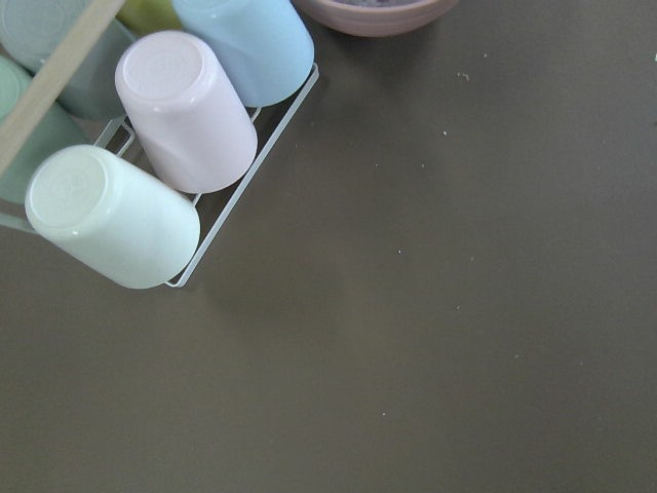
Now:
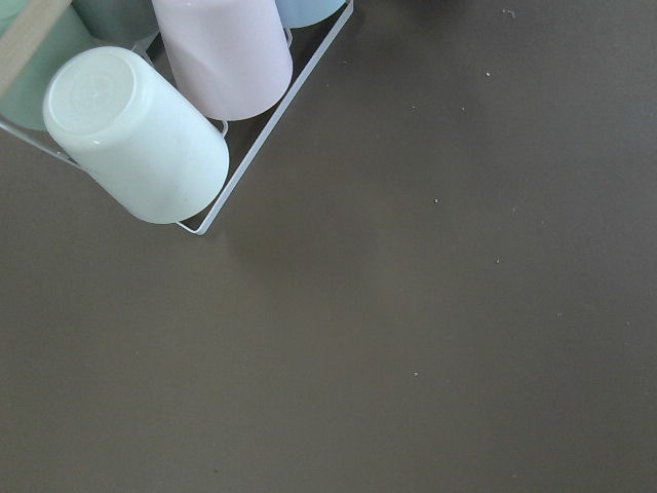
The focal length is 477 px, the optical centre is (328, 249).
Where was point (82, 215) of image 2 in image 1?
[71, 271]
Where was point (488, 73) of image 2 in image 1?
[445, 132]
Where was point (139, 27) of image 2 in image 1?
[113, 109]
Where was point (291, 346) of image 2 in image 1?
[266, 391]
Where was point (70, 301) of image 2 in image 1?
[60, 352]
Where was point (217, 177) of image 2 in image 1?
[189, 243]
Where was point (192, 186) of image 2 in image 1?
[165, 257]
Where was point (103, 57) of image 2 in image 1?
[77, 155]
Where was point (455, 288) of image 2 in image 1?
[418, 333]
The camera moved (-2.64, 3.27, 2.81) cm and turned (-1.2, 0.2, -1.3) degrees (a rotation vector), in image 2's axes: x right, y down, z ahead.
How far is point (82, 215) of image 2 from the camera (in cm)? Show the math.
In image 1: (71, 271)
Lens distortion: small
With the camera's turn undone = (71, 271) rotated by (1.2, -0.2, 1.3) degrees = (69, 255)
Disparity in y = 255 − 215 = 40 px
Pixels from centre = 255 − 249 = 6 px
Depth = (focal length × move down − pixels from centre × move ahead) / disparity = (477 × 3.27 − 6 × 2.81) / 40 = (1559.79 − 16.86) / 40 = 1542.93 / 40 = 38.6 cm
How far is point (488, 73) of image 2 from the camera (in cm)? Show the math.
In image 1: (445, 132)
Lens distortion: small
With the camera's turn undone = (445, 132) rotated by (1.2, -0.2, 1.3) degrees = (447, 124)
Disparity in y = 124 − 73 = 51 px
Pixels from centre = 124 − 249 = -125 px
Depth = (focal length × move down − pixels from centre × move ahead) / disparity = (477 × 3.27 − (-125) × 2.81) / 51 = (1559.79 − (-351.25)) / 51 = 1911.04 / 51 = 37.5 cm
